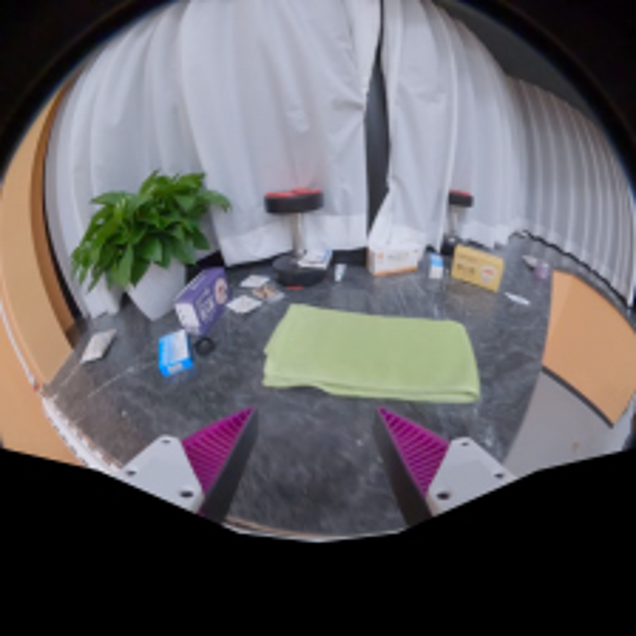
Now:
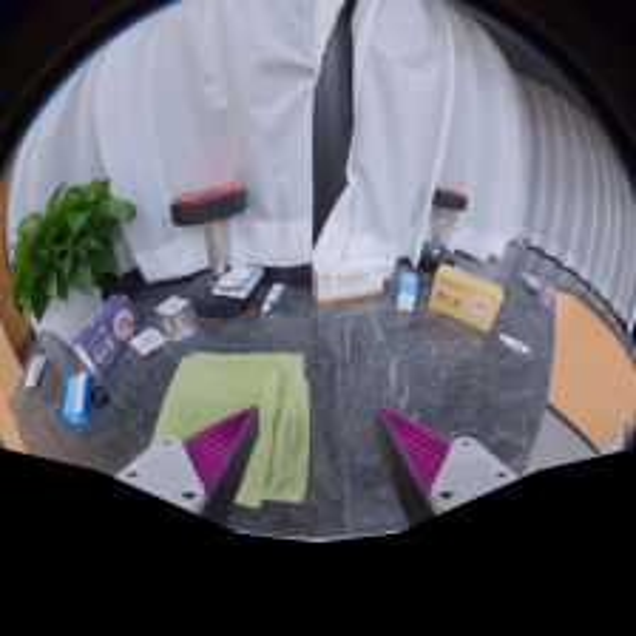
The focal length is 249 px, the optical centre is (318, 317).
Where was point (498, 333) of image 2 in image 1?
[504, 292]
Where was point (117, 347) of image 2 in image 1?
[216, 309]
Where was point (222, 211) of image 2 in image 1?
[308, 205]
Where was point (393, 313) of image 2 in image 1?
[427, 280]
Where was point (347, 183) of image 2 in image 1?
[389, 189]
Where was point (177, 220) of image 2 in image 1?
[272, 209]
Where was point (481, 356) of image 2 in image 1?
[493, 305]
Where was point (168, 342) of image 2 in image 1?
[264, 303]
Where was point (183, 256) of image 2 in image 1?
[262, 243]
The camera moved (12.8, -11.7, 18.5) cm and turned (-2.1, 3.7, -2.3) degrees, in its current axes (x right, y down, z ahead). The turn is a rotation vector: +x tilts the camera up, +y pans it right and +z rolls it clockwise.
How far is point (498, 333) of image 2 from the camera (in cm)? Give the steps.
Match in image 1: (504, 292)
Lens distortion: too large to triangulate
Estimated depth ≈ 48.3 cm
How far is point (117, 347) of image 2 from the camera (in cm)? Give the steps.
Match in image 1: (216, 309)
Lens distortion: too large to triangulate
Estimated depth ≈ 39.1 cm
